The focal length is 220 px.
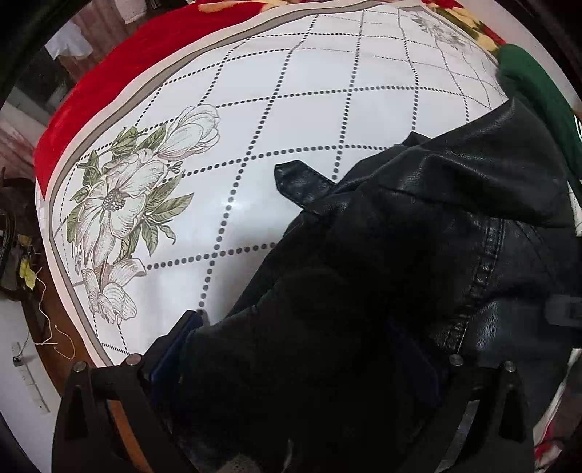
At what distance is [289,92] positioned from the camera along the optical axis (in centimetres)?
14.0

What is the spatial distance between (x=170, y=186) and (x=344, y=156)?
0.12m

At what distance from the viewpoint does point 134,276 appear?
0.400 ft

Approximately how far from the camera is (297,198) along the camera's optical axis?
0.416ft

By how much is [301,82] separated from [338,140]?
0.212ft

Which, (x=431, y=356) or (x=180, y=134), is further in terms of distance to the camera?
(x=180, y=134)

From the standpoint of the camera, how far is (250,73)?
0.473 ft

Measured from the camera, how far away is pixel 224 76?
14.4cm

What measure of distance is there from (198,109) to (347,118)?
11.4 cm

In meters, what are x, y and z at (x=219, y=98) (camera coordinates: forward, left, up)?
(0.141, 0.057, 0.116)

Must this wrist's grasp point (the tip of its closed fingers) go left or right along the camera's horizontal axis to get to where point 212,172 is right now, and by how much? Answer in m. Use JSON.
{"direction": "left", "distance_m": 0.051}

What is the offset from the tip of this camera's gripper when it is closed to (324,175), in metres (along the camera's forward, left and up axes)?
(0.000, -0.020, 0.078)

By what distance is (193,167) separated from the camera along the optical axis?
0.437ft

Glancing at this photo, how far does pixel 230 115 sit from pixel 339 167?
0.09 metres

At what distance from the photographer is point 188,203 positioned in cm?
12.9

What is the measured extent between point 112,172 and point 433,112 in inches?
11.02

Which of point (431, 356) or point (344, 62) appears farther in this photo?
point (344, 62)

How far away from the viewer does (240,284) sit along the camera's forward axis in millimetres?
121

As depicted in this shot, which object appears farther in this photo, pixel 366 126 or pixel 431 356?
pixel 366 126

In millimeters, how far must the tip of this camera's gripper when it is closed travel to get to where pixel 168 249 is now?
83

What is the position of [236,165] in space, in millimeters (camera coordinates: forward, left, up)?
(132, 35, 51)

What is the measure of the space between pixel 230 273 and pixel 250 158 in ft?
0.24

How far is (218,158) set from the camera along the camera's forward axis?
0.13 meters

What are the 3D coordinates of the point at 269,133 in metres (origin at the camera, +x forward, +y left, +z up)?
(0.135, 0.015, 0.075)
